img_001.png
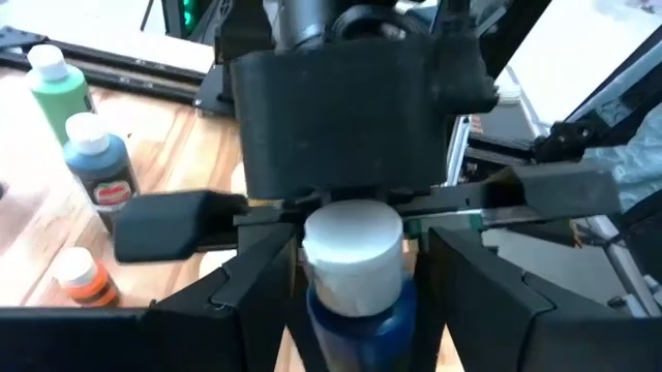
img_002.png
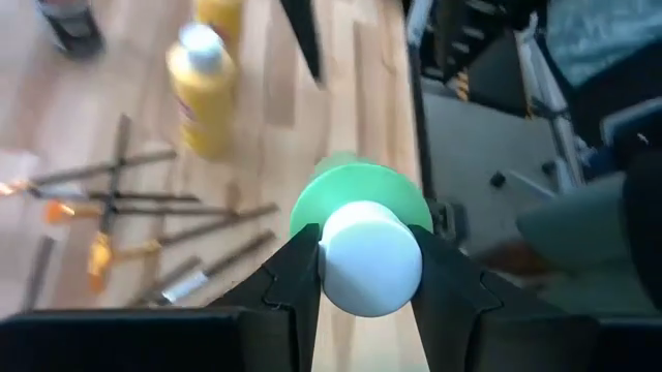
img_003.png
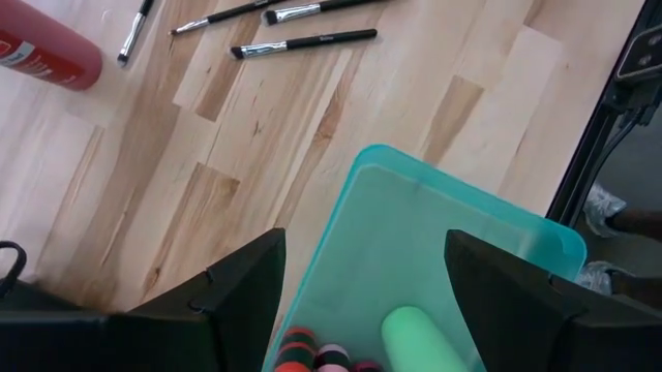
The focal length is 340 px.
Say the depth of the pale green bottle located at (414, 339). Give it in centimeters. 25.2 centimeters.
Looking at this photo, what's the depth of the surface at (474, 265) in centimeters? 8.4 centimeters.
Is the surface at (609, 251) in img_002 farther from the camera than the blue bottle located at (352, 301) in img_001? Yes.
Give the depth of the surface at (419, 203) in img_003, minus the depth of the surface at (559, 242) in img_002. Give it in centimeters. -53.4 centimeters.
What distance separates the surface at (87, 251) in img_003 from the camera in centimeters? 30.9 centimeters.
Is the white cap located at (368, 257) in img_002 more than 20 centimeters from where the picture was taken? No.
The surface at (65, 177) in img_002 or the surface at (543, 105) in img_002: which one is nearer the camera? The surface at (65, 177) in img_002.
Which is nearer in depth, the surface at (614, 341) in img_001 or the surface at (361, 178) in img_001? The surface at (614, 341) in img_001.
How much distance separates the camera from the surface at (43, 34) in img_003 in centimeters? 24.3 centimeters.
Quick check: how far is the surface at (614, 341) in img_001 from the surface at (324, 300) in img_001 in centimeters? 6.5 centimeters.
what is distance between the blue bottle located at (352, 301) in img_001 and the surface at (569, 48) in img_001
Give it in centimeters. 297.1 centimeters.
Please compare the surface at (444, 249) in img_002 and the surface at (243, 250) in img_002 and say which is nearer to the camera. The surface at (444, 249) in img_002.
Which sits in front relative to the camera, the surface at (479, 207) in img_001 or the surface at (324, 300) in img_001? The surface at (324, 300) in img_001.
